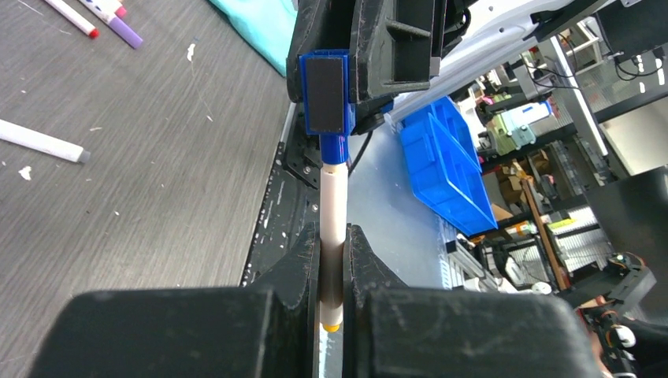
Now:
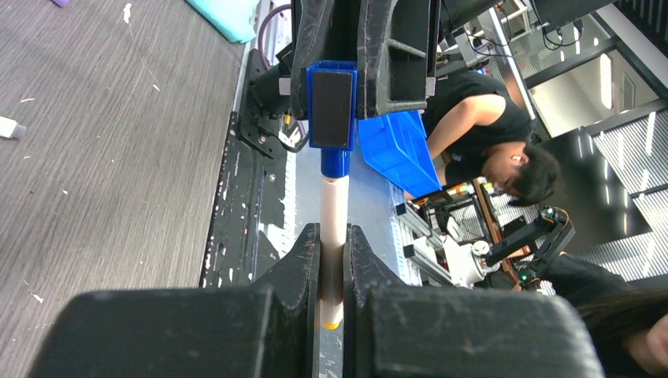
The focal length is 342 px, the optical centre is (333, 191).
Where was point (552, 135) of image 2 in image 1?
[632, 173]
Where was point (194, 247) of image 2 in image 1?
[231, 274]
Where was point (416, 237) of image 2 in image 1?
[467, 278]
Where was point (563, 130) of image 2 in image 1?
[646, 168]
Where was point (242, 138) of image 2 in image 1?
[287, 167]
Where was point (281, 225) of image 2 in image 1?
hidden
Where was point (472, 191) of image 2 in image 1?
[534, 231]
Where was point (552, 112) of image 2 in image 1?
[632, 149]
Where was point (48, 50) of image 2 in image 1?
[119, 86]
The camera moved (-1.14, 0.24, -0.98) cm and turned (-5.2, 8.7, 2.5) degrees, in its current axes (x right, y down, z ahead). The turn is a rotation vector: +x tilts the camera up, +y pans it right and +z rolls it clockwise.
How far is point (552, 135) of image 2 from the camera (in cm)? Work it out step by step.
In image 1: (632, 173)
Lens distortion: small
Corrected for the turn = (632, 173) rotated by (5.2, -8.7, -2.5) degrees = (551, 135)
Shift in x = 551 − 552 = -1 px, too small to triangulate
Estimated depth ≈ 359.3 cm
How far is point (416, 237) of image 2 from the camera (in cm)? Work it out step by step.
In image 1: (467, 278)
Lens distortion: small
Corrected for the turn = (467, 278) rotated by (5.2, -8.7, -2.5) degrees = (411, 238)
Shift in x = 411 − 416 = -5 px, too small to triangulate
Estimated depth ≈ 90.9 cm
